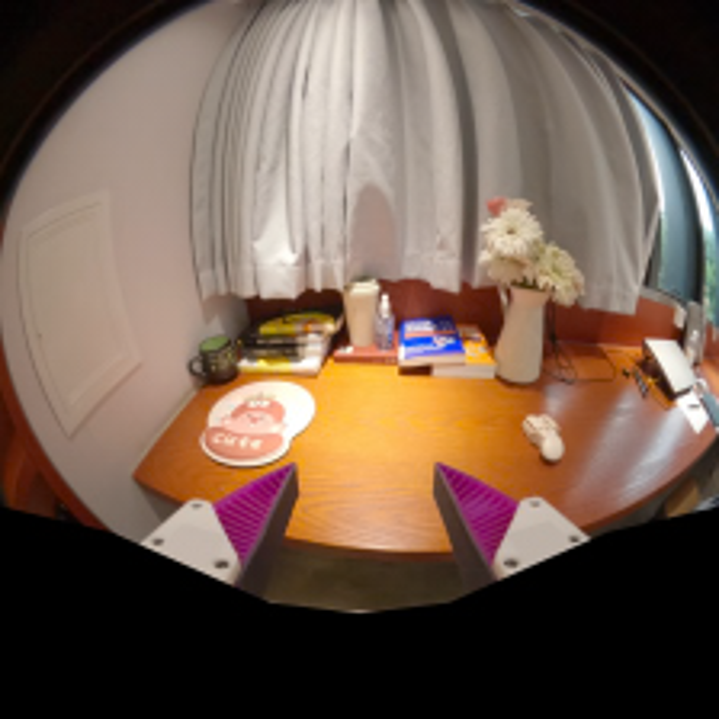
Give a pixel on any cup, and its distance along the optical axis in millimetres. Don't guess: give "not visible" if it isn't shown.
(364, 316), 659 millimetres

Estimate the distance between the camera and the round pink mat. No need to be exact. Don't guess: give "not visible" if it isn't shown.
502 millimetres.

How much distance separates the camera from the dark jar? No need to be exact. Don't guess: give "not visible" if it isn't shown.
587 millimetres.

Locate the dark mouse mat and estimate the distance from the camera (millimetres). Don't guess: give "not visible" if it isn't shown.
not visible

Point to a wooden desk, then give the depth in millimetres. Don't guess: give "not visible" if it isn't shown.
(402, 434), 466 millimetres

